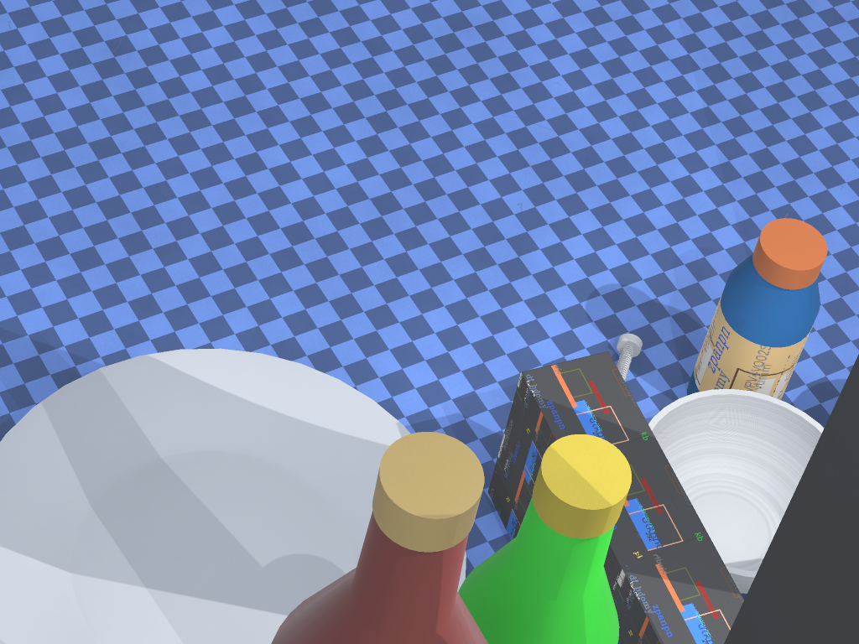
Depth estimate for the surface at <566, 398>, please. I need it in centimeters. Answer in JSON. -> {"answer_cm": 91.6}
how far away is the bottle near <764, 314> from the camera in this shot
I need it in centimeters. Answer in JSON. -> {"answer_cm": 96.9}
Can you tell how far the surface at <788, 59> is from the camera in centimeters? Answer in JSON. -> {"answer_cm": 120.0}
the depth at the surface at <502, 447> in centimeters? Answer in JSON. -> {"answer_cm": 96.2}
How far are the surface at <502, 447> and the bottle near <764, 314> from each other in centimeters? Answer in JSON. -> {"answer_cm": 12.9}
Give the depth of the surface at <551, 547> relative to the camera. I need it in centimeters. Answer in JSON. -> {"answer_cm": 73.1}
